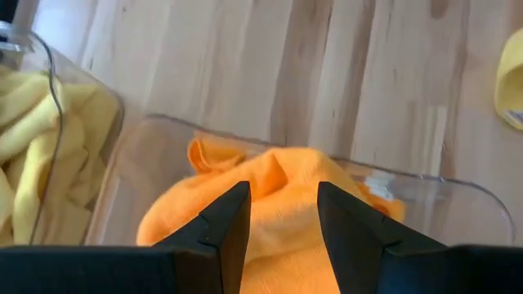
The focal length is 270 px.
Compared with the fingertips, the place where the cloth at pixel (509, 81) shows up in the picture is higher.
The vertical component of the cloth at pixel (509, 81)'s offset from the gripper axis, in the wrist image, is 32 millimeters up.
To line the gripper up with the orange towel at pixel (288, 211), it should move 7 millimeters to the right and 51 millimeters down.
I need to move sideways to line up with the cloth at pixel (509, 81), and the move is 217 millimeters to the right.
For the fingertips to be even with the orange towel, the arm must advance 66 millimeters.
